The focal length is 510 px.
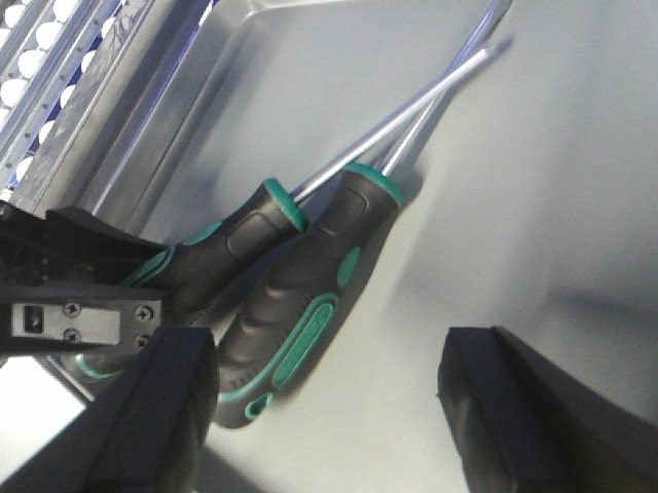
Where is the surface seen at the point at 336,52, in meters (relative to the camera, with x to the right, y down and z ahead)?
(0.004, -0.093, 0.267)

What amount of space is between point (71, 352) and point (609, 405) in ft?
0.580

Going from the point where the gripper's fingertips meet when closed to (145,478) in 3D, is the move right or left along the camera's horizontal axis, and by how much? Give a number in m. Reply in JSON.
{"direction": "left", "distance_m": 0.026}

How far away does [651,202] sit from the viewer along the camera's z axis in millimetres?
160

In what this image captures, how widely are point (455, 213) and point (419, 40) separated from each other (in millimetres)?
94

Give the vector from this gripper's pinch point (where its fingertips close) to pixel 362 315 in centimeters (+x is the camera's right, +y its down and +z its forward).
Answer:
(1.3, 0.3, 7.6)

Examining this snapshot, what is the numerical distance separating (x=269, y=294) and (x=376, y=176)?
57mm

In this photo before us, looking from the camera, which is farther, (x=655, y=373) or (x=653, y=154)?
(x=653, y=154)

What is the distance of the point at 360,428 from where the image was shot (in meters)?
0.179

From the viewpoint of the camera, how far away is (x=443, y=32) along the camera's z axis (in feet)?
0.762

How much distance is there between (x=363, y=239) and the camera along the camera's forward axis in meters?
0.185

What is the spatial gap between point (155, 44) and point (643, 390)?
350 mm

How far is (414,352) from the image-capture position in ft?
0.589

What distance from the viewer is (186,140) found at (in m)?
0.308

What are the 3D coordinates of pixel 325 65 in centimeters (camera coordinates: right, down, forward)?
(-0.2, -8.7, 26.9)

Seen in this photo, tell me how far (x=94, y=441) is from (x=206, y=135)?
246 millimetres

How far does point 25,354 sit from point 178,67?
0.630 feet

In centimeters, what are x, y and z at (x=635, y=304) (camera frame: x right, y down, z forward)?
(9.1, 2.2, 15.1)

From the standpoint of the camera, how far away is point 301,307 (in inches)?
7.02

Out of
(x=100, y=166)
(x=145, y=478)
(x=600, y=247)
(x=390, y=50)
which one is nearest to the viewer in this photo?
(x=145, y=478)

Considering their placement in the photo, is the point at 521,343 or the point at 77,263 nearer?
the point at 521,343

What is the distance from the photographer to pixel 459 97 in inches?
8.39

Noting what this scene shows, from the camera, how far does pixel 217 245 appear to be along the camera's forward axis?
0.199 meters

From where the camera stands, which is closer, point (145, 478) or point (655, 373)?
point (145, 478)

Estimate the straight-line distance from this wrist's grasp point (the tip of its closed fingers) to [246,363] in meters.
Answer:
0.065

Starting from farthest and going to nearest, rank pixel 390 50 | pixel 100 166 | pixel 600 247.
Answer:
pixel 100 166 → pixel 390 50 → pixel 600 247

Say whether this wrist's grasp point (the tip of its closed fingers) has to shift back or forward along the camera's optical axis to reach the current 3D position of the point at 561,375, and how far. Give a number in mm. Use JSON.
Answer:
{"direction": "back", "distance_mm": 25}
